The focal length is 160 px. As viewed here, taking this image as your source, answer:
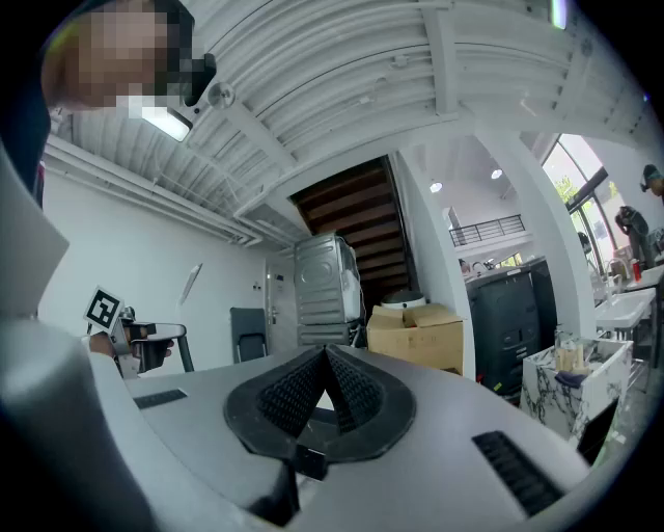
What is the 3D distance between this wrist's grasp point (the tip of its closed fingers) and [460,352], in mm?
936

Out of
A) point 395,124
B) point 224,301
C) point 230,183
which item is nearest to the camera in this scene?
point 395,124

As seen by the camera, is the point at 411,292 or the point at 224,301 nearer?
the point at 411,292

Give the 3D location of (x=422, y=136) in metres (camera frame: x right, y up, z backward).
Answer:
(0.861, 1.228, -1.134)

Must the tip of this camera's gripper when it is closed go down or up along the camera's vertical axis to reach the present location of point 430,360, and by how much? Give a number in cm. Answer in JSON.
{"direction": "down", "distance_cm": 45.4}

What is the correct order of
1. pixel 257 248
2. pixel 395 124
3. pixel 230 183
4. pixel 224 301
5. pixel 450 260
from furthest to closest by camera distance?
1. pixel 257 248
2. pixel 224 301
3. pixel 230 183
4. pixel 395 124
5. pixel 450 260

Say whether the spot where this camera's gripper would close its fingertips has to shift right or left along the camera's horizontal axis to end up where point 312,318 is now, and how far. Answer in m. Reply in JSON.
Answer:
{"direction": "left", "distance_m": 0.170}

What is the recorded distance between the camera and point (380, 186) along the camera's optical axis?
1771 millimetres

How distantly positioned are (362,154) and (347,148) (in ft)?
0.570

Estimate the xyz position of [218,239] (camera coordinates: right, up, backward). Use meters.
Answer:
(-1.760, 0.385, -2.083)

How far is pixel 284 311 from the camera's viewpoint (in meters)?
3.019

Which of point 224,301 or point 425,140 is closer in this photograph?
point 425,140

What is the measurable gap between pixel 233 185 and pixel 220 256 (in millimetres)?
1064

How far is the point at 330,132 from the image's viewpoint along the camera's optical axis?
129.9 cm

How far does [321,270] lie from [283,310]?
2020mm

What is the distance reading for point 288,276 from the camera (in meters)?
3.386

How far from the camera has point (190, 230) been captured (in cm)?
169.9

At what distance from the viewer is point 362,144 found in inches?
48.93

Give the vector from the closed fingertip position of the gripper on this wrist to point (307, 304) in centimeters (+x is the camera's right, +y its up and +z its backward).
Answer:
(-22.1, -31.1, -126.9)

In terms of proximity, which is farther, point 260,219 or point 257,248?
point 257,248

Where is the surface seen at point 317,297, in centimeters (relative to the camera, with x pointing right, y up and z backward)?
(-13.1, -29.0, -134.9)

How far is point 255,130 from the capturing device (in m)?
1.017

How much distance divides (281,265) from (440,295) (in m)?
2.900

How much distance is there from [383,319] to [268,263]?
8.109 feet

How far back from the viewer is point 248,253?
256.7cm

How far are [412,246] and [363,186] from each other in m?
1.269

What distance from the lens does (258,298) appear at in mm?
2552
